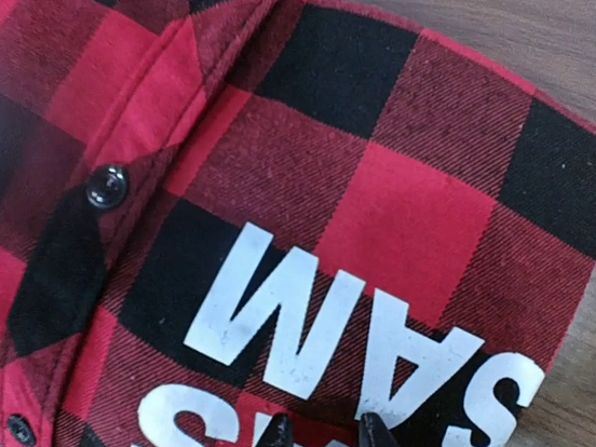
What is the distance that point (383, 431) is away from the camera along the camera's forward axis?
0.250 feet

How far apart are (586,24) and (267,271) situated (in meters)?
0.158

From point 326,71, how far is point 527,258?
8.8cm

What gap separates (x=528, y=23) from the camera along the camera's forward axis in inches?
4.47

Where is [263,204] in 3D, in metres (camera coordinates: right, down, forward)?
(-0.010, -0.006, 0.111)

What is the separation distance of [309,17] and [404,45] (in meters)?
0.038

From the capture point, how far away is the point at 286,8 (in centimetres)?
12.5

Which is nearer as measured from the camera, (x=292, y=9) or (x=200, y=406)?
(x=200, y=406)

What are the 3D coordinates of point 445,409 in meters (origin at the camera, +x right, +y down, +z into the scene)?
(0.041, 0.053, 0.088)

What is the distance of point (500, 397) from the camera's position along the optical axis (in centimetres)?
8.7

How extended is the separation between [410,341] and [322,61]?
0.314 ft

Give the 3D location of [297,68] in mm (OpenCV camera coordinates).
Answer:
(-1, -54, 121)

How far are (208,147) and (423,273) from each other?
7.9 centimetres

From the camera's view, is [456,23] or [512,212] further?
[456,23]

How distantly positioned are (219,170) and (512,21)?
0.131 meters

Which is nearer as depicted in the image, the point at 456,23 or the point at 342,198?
the point at 342,198

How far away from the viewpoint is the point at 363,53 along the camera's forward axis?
0.384 feet

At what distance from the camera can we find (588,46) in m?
0.101

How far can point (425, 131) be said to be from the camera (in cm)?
10.6

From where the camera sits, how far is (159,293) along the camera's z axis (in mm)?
112

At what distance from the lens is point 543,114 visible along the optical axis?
0.331ft
